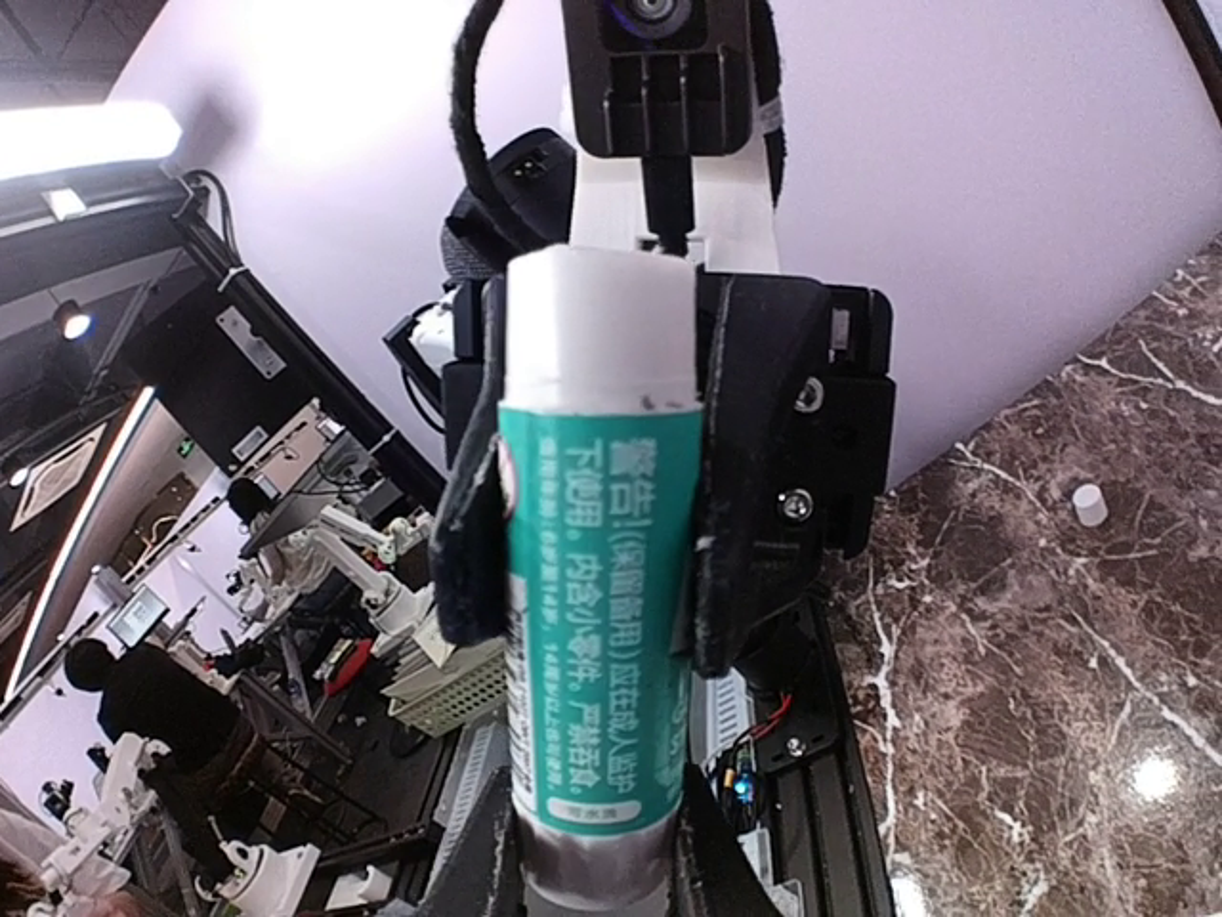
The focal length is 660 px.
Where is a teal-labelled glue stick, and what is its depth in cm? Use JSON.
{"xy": [600, 409], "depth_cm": 6.4}
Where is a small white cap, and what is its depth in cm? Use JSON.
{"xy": [1089, 497], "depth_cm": 38.8}
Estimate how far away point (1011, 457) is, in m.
0.511
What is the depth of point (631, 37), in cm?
10.7
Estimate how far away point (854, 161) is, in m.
0.530
